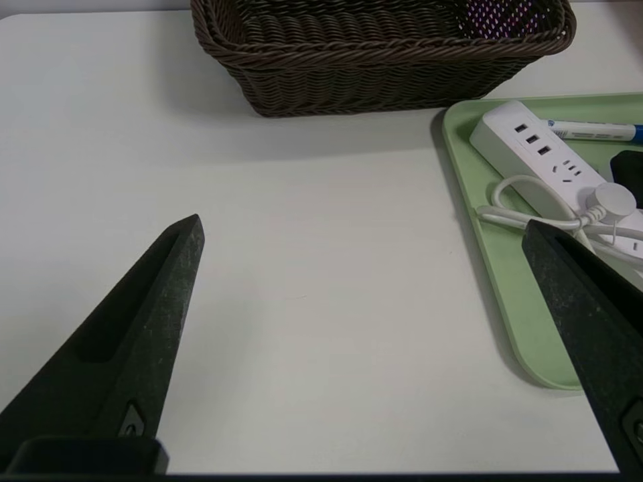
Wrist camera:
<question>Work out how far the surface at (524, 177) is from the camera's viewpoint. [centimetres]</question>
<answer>34.9 centimetres.</answer>
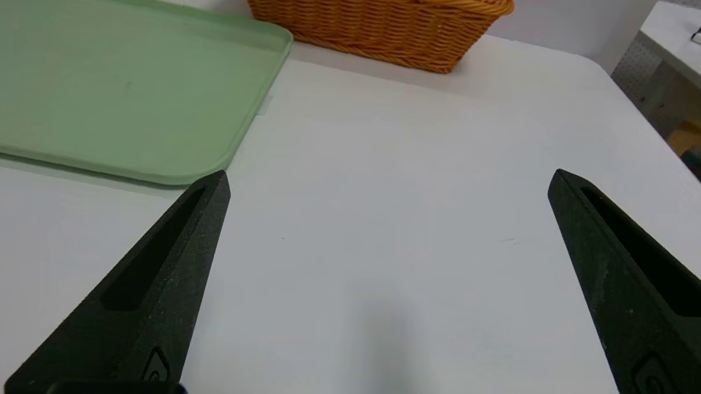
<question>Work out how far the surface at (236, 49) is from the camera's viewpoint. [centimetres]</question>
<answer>41.3 centimetres.</answer>
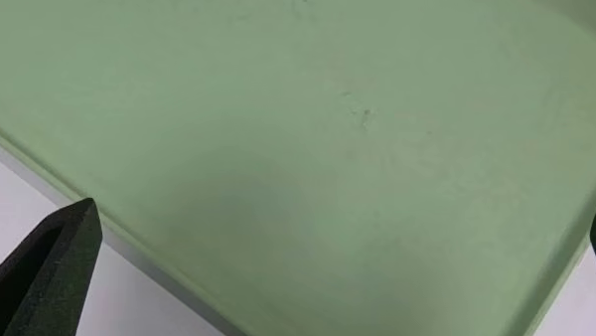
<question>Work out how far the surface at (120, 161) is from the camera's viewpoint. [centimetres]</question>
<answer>28.0 centimetres.</answer>
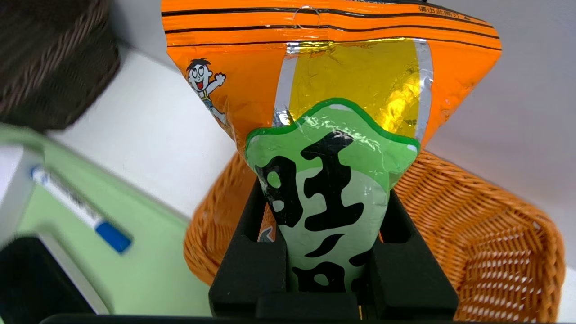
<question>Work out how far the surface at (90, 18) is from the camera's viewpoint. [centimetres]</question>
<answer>29.7 centimetres.</answer>
